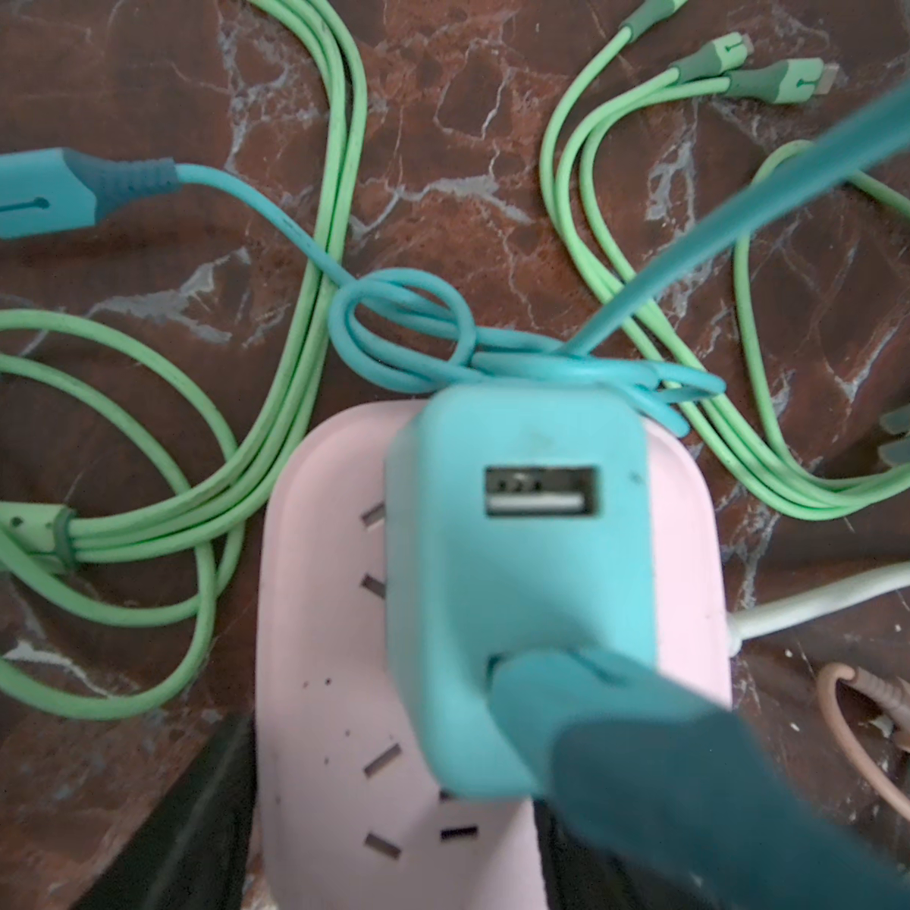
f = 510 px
Prompt: Closer to the jaws, the pink power strip or is it the green plug at (x=789, y=80)? Use a full sentence.
Response: For the pink power strip versus the green plug at (x=789, y=80), the item nearer the tool tip is the pink power strip.

Prompt: Compute the lateral displacement of the teal charger plug at (x=521, y=566) from the center of the fingertips. Use a full sentence.
Response: The lateral offset of the teal charger plug at (x=521, y=566) from the gripper fingertips is 0.013 m to the right.

